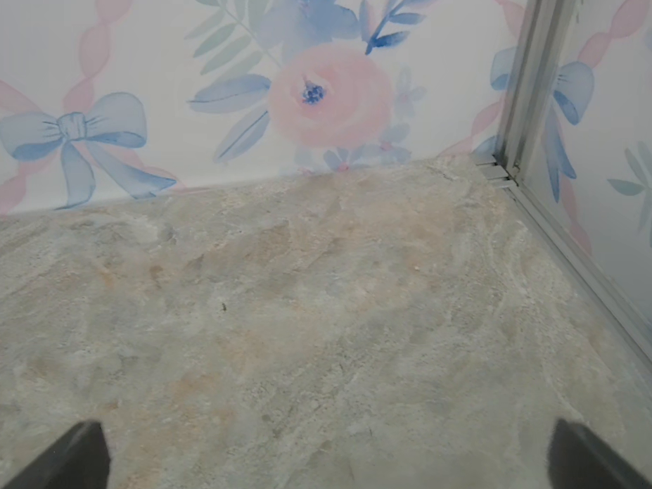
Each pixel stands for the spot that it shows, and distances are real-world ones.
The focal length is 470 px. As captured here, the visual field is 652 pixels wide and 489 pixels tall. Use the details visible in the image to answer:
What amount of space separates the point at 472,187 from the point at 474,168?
0.036 meters

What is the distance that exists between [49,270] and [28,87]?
0.168 meters

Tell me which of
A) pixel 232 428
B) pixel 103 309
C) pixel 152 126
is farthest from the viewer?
pixel 152 126

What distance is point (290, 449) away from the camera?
0.335 metres

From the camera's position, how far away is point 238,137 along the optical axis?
1.728 feet

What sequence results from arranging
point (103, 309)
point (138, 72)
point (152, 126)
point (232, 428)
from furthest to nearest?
1. point (152, 126)
2. point (138, 72)
3. point (103, 309)
4. point (232, 428)

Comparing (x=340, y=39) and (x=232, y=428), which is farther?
(x=340, y=39)

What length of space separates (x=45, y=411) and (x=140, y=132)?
0.872ft

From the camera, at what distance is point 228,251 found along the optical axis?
18.22 inches

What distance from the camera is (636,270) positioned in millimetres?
465

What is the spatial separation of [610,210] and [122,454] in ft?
1.571

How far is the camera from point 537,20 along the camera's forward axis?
0.485 metres

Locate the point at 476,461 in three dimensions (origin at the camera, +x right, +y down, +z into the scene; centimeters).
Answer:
(9.9, 13.0, 32.9)

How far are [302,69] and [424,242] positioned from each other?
0.705 ft

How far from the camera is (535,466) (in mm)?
326

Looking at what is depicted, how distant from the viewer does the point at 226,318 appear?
1.344 feet

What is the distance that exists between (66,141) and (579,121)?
54.8 cm

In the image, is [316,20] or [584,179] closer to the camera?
[316,20]

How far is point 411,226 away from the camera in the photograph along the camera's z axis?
485 mm

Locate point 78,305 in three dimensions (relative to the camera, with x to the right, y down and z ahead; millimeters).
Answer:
(-213, 46, 419)

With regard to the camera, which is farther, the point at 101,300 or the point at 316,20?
the point at 316,20

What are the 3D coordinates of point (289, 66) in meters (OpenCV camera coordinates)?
(-0.040, -0.179, 0.487)

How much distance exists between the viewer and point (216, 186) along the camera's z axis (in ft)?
1.825
